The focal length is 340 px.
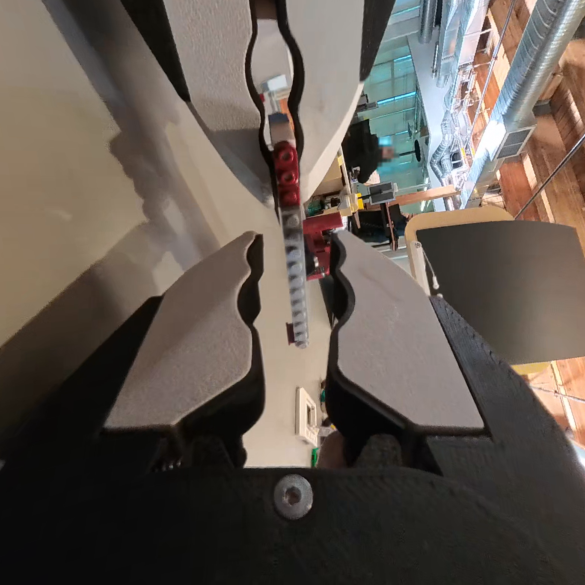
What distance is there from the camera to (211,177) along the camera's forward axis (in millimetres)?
199

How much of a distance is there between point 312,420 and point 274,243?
16.3 cm

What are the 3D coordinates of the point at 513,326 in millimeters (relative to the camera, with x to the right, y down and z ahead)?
(429, 62, 668)

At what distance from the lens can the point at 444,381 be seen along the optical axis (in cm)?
7.3

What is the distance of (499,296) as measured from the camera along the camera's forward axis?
680 mm

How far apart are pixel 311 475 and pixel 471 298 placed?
2.350 feet

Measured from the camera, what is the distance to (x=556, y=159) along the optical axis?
13.865ft

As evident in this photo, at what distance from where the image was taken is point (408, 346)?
0.263 feet

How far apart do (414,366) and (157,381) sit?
54 millimetres

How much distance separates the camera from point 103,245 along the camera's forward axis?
4.57 inches

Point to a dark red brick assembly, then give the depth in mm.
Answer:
[317,248], 336 mm

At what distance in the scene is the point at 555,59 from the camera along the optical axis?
9.647ft

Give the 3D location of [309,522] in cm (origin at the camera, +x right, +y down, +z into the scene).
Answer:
(0.2, 3.1, 5.1)

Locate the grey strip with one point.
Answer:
(295, 283)

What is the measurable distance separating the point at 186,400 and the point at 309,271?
26.8 cm

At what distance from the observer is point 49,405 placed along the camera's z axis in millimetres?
70
